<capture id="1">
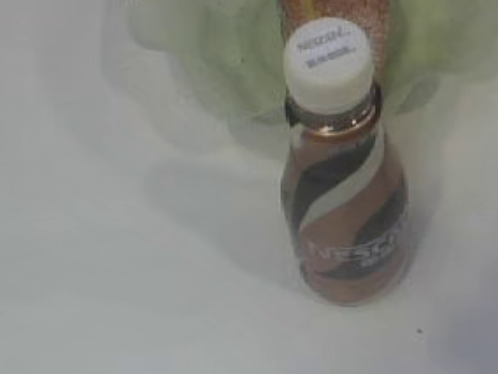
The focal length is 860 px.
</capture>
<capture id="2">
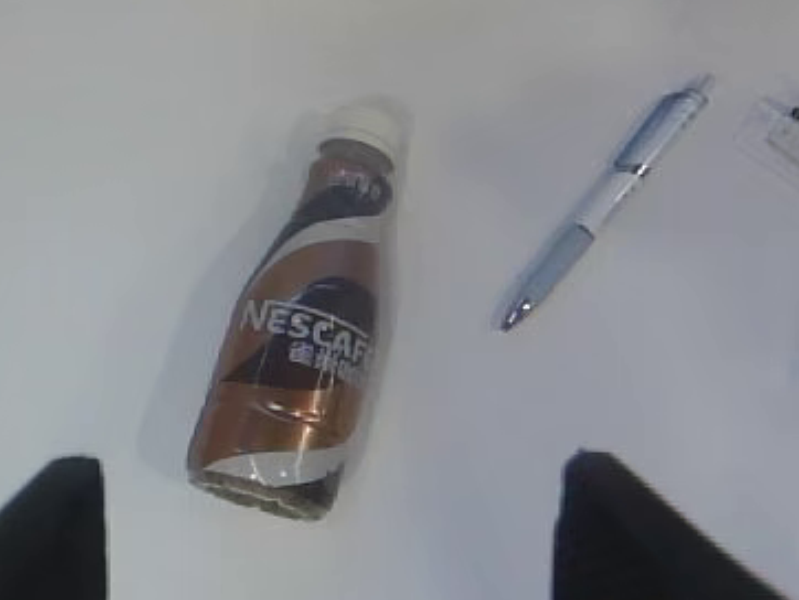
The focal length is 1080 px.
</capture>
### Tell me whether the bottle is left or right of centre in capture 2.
left

